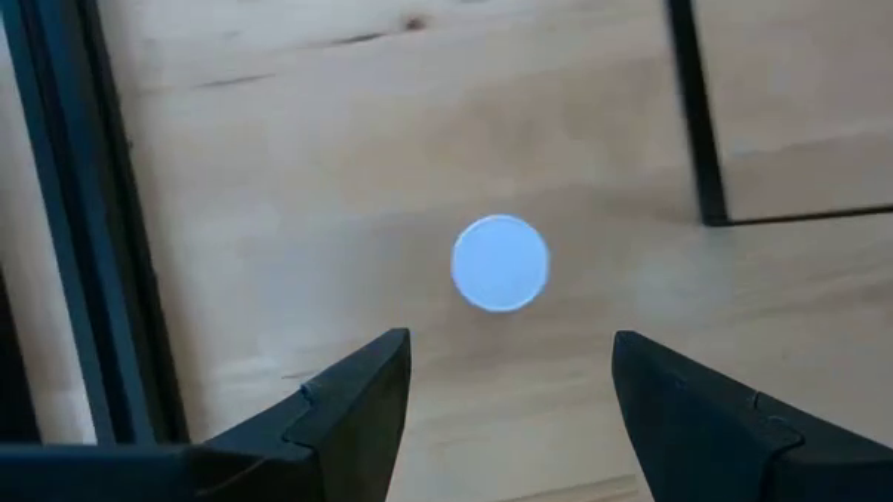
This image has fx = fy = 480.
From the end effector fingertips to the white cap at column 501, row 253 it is 1.3 in.
